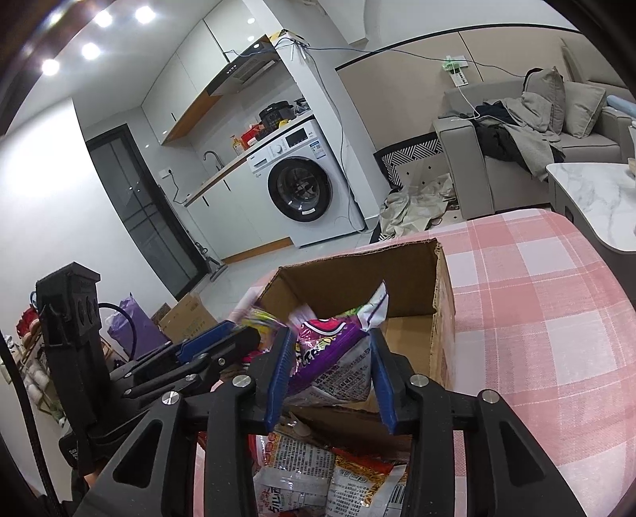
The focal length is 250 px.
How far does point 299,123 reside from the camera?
1378mm

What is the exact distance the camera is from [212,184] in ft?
6.567

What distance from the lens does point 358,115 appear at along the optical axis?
5.323 ft

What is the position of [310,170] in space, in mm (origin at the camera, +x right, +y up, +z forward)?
(-130, 699, 1509)

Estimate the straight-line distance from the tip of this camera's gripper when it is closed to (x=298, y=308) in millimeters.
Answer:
198

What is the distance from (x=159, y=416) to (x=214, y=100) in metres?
2.699

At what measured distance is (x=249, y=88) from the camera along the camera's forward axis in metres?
1.722

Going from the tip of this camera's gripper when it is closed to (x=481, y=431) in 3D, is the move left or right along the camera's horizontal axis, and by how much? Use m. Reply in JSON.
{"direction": "right", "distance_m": 0.043}

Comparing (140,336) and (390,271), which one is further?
(140,336)

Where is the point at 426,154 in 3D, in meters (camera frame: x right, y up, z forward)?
(0.768, 0.971, 1.672)

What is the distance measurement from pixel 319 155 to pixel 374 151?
1.900ft

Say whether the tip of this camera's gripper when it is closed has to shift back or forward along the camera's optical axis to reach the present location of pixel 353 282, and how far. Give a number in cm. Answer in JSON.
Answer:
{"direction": "forward", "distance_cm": 14.5}

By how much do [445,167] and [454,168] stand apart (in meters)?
0.779

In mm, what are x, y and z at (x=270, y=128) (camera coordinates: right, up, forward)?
(-478, 1176, 1660)

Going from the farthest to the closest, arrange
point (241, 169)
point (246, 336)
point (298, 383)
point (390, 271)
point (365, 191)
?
point (241, 169)
point (365, 191)
point (390, 271)
point (246, 336)
point (298, 383)

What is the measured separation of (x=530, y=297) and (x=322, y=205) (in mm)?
1528

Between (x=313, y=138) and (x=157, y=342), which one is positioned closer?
(x=157, y=342)

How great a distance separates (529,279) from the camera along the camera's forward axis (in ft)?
0.745

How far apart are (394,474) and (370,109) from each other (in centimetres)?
209.7

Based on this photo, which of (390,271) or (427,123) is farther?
(427,123)

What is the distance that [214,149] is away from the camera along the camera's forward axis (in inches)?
88.47

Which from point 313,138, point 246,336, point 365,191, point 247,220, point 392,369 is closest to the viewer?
point 392,369

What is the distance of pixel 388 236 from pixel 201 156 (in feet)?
7.781

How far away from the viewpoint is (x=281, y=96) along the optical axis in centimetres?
170.9

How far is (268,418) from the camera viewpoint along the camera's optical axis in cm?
6.3

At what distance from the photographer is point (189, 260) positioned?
2.364 m

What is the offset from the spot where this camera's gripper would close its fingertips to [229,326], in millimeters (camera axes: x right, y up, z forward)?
(-79, -3, 46)
